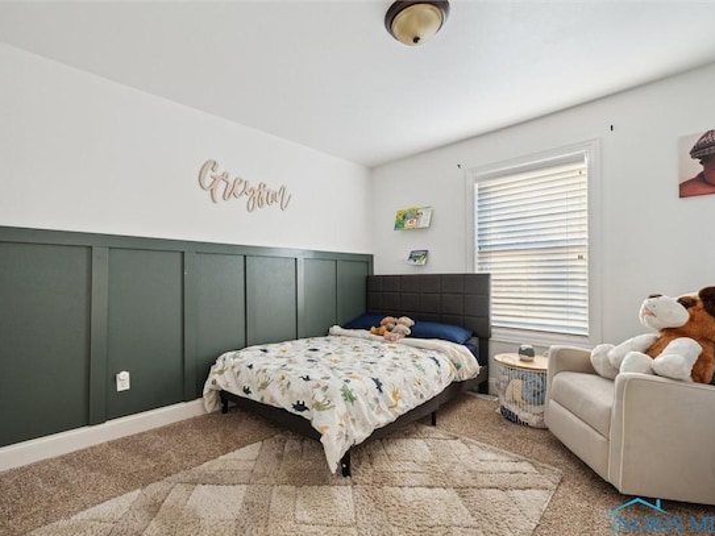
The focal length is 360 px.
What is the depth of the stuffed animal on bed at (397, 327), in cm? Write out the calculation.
Edges: (384, 325), (414, 325)
Real size ≈ 28.9 cm
Size in the image = 414 − 384 = 30 px
Depth = focal length × real size ÷ size in the image = 360 × 28.9 ÷ 30 = 346.8 cm
